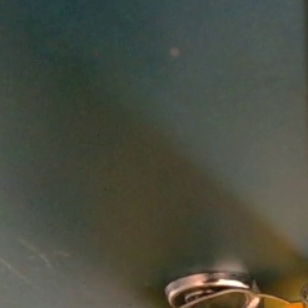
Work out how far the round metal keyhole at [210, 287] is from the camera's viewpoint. 80 millimeters.
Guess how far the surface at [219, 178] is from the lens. 65 millimeters.
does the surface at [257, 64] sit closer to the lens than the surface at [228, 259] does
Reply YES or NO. YES.
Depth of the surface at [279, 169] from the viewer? 62 millimeters.
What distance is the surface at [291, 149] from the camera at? 59 millimeters.
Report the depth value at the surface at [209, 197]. 68 millimeters.
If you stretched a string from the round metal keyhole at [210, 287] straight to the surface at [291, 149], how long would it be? 32 millimeters.
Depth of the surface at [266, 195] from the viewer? 66 millimeters.
